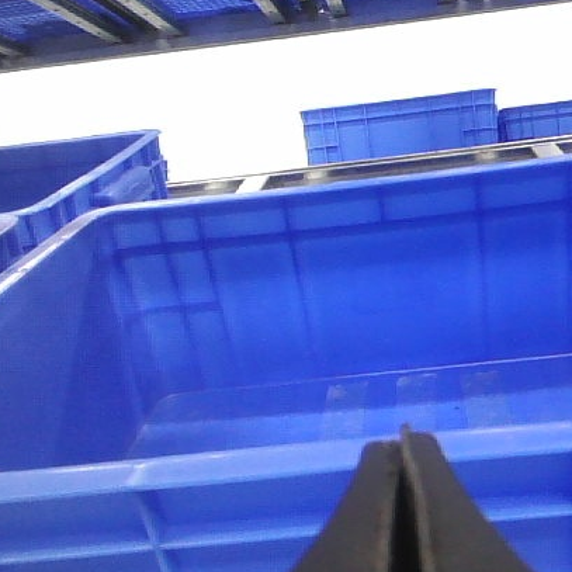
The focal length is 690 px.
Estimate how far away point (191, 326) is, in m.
0.540
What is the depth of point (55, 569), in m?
0.234
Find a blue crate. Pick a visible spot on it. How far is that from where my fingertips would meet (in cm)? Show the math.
Where the fingertips would meet: pixel (405, 490), depth ≈ 11.7 cm
Blue crate: pixel (450, 120), depth ≈ 155.4 cm
Ahead = object depth - fingertip depth = 155.4 - 11.7 = 143.7 cm
Right of the fingertips ≈ 13.8 cm
Down from the fingertips ≈ -43.6 cm
Total distance = √(ahead² + right² + down²) = √(143.7² + 13.8² + (-43.6)²) = 150.8 cm
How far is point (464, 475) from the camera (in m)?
0.217
